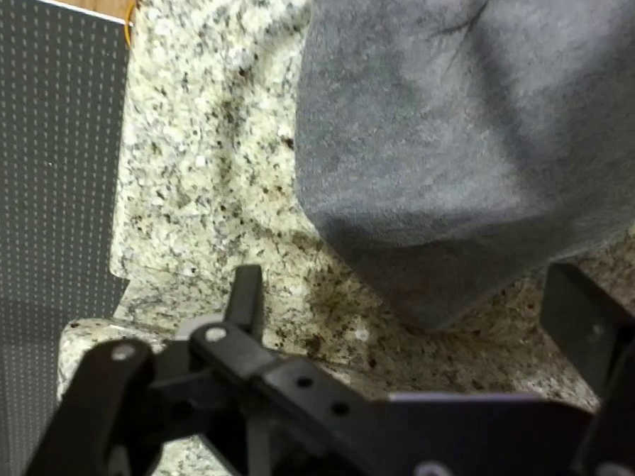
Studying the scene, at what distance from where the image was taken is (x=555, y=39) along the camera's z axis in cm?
34.2

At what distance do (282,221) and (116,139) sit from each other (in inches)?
42.44

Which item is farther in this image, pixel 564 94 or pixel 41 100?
pixel 41 100

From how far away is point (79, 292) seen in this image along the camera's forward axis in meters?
1.673

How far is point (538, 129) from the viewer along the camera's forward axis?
38.0 cm

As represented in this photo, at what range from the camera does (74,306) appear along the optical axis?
1.708m

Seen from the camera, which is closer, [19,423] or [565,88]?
[565,88]

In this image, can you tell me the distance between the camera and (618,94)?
0.362m

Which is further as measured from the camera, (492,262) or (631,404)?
(492,262)

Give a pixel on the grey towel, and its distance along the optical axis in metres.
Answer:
(491,133), 0.393 metres

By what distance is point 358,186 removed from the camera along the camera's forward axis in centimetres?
41.9

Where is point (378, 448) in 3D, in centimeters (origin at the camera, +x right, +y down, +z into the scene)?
(0.9, 3.0, 7.4)

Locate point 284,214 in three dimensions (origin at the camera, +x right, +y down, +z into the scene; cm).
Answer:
(-2.9, -2.1, 45.5)

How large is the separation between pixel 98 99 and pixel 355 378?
114.4cm

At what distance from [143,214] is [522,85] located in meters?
0.330

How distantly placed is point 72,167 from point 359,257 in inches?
48.18

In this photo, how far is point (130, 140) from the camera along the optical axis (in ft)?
1.395

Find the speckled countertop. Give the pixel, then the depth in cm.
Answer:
[192, 133], 41.6 cm

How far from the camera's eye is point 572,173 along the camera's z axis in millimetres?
391
